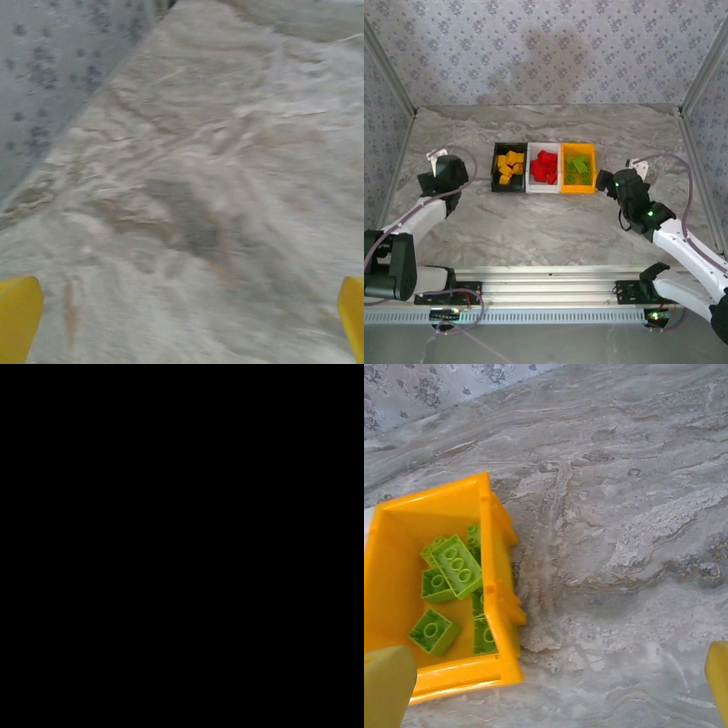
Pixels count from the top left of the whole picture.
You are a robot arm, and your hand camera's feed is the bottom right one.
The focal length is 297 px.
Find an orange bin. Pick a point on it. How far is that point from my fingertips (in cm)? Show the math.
Where the fingertips would meet: pixel (560, 658), depth ~ 9.3 cm
Orange bin: pixel (492, 561), depth ~ 22.4 cm
Forward = object depth - fingertip depth = 22.4 - 9.3 = 13.1 cm
Right of the fingertips ~ -5.0 cm
Down from the fingertips ~ -2.4 cm
Distance = sqrt(forward**2 + right**2 + down**2) = sqrt(13.1**2 + (-5.0)**2 + (-2.4)**2) = 14.2 cm
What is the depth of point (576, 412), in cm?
41.2
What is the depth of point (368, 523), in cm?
28.0
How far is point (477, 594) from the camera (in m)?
0.28
